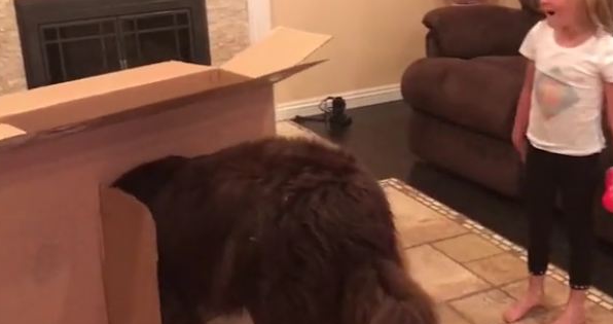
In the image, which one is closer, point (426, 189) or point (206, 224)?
point (206, 224)

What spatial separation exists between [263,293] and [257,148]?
36 cm

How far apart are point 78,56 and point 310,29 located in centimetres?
120

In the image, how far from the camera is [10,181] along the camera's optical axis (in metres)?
1.87

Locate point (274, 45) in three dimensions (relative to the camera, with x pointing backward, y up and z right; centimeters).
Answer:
(-231, 32, -9)

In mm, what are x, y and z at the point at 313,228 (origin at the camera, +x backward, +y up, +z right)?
(-1757, -141, 14)

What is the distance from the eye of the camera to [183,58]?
4103mm

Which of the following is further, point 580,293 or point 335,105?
point 335,105

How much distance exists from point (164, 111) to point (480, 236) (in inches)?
50.0

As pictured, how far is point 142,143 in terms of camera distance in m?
2.10

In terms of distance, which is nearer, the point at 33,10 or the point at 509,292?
the point at 509,292

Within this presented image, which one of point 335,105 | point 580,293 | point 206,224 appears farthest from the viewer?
point 335,105

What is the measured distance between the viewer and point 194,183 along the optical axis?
1.95m

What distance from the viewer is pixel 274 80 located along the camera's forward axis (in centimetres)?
221

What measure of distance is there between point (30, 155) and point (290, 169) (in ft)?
1.93

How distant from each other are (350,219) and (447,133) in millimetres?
1633

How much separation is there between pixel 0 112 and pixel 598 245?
192cm

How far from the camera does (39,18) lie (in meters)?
3.67

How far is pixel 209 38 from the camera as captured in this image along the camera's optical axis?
13.4ft

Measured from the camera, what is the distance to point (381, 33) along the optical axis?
4.55 meters

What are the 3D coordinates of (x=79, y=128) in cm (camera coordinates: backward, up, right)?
(-191, 8, -52)

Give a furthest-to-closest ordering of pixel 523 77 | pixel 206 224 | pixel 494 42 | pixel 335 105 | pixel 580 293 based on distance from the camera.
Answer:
pixel 335 105 → pixel 494 42 → pixel 523 77 → pixel 580 293 → pixel 206 224

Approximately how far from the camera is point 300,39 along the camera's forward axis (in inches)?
89.8
